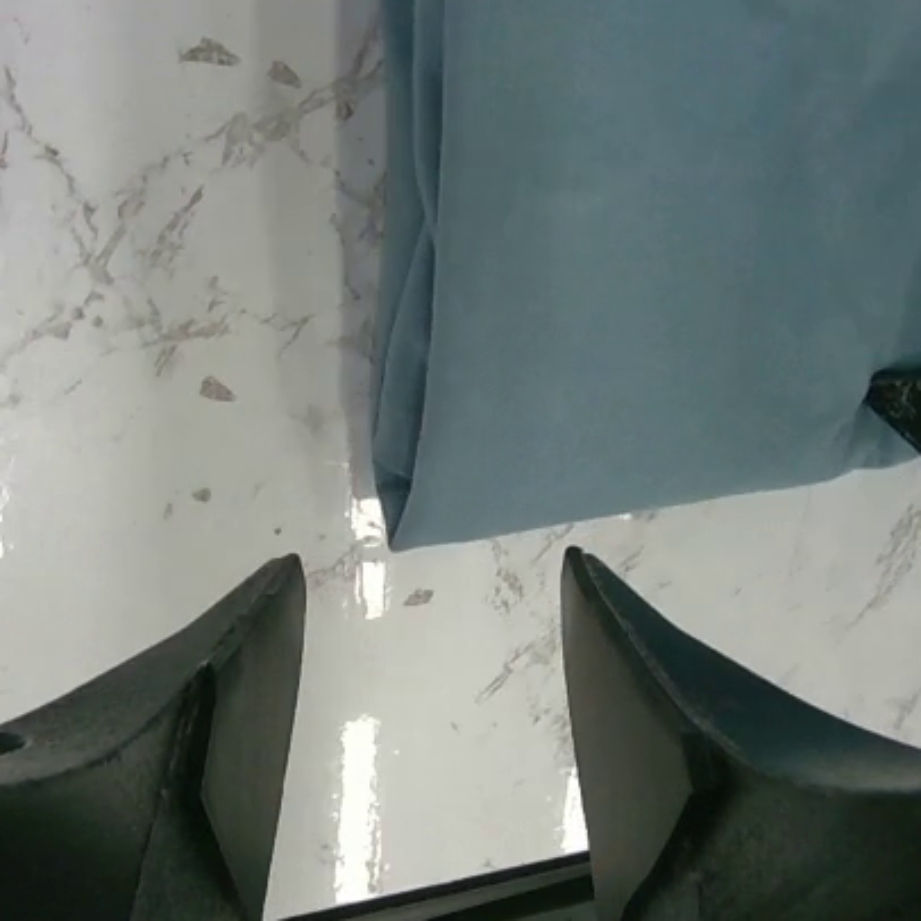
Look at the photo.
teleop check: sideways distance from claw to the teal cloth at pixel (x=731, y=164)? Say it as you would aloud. Ninety-six millimetres to the right
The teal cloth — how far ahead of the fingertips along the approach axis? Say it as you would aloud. One hundred seventy-four millimetres
